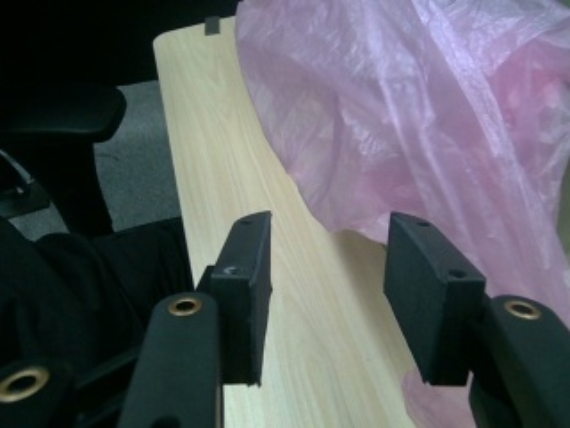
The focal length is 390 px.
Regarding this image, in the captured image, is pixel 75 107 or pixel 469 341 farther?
pixel 75 107

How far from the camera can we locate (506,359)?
60 millimetres

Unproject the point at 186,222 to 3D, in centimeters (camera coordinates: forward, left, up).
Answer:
(35.3, 8.9, -0.7)

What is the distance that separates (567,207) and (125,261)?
15.89 inches

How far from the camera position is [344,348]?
0.905 ft

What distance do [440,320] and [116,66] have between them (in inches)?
54.66

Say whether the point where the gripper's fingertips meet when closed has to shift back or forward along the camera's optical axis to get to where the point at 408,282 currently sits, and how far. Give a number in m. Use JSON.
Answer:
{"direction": "back", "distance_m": 0.023}

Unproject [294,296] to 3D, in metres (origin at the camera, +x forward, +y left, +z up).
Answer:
(0.302, -0.008, -0.065)

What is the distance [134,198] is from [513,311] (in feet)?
4.240

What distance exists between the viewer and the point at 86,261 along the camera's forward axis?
1.324 ft

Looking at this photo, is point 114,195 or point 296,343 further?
point 114,195

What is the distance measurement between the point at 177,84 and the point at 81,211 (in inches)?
9.97

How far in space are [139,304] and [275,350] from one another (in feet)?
0.649

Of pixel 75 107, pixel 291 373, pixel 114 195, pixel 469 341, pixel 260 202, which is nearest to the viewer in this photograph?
pixel 469 341

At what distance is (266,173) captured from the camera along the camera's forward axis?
37.9 centimetres

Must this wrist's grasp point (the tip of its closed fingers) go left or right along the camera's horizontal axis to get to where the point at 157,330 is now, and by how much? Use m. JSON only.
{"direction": "left", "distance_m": 0.031}

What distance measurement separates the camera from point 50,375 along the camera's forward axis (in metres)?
0.056

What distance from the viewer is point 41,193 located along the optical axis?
49.72 inches

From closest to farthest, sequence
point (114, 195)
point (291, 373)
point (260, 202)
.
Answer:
point (291, 373) < point (260, 202) < point (114, 195)

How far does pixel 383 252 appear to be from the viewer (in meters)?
0.318

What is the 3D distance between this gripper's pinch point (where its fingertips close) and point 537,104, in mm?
90

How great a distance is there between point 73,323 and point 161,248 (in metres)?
0.130

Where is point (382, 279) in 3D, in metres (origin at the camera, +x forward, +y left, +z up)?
(0.304, -0.077, -0.051)

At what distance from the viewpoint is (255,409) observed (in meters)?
0.258

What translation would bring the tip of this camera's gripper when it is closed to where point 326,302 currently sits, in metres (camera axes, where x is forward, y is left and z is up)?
(0.185, -0.022, -0.061)

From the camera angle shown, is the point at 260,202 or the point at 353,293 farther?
the point at 260,202

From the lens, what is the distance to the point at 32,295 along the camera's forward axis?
0.340m
